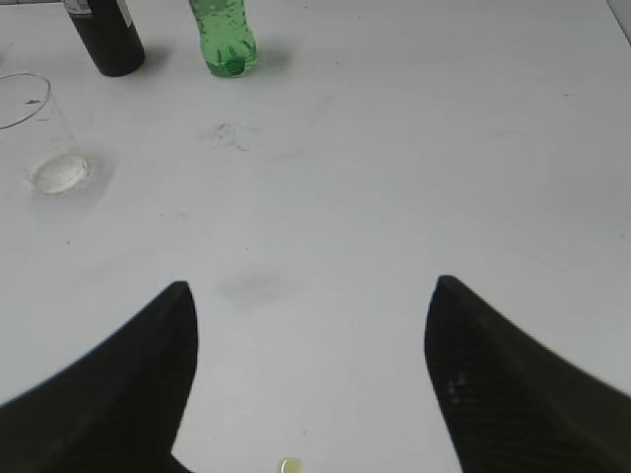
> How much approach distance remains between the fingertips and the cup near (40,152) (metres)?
0.316 m
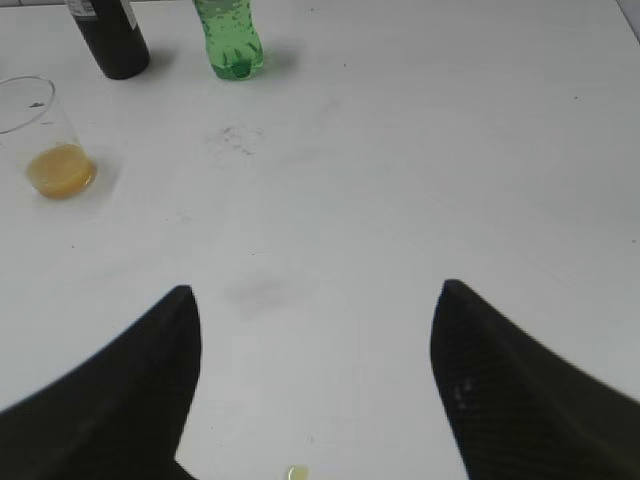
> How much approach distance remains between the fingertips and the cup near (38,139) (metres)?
0.309 m
